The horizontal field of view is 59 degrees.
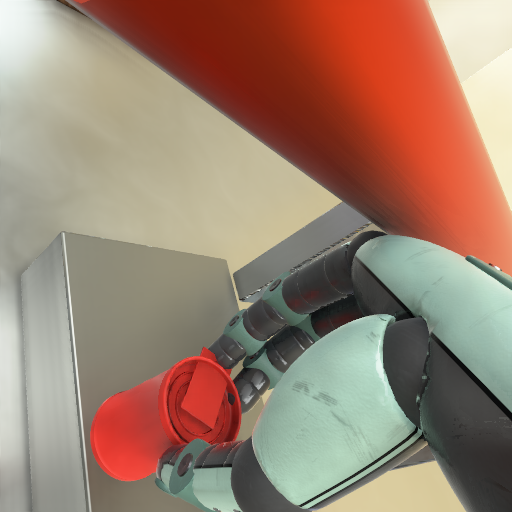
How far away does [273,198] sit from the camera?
570 mm

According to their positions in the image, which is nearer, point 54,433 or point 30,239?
point 54,433

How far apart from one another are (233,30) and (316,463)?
69 mm

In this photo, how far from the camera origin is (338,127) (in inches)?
2.68

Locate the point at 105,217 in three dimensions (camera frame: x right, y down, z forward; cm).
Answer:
(-12.1, -3.1, 36.2)

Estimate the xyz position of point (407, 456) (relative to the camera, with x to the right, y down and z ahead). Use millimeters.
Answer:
(26, 35, 78)

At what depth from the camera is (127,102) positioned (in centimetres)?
45.2

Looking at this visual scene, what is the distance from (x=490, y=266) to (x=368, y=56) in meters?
0.05

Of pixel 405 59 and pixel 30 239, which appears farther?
pixel 30 239

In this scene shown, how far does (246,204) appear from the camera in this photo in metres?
0.52

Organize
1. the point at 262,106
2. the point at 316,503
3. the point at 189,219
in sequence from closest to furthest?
the point at 262,106, the point at 316,503, the point at 189,219

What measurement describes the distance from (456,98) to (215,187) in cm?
41.7

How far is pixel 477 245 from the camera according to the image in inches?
5.55

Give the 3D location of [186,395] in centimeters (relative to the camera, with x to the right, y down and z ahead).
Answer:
(-2.2, 4.4, 14.1)

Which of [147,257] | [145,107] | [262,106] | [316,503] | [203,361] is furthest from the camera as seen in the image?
[145,107]

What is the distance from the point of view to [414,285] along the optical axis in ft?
0.28

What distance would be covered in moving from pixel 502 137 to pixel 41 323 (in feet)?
2.97

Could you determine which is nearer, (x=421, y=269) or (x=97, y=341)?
(x=421, y=269)

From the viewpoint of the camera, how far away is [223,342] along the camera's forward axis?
158 mm

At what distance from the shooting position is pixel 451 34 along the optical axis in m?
1.04

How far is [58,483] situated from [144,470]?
9.9 cm

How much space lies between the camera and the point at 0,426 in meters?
0.24

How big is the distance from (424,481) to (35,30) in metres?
0.61
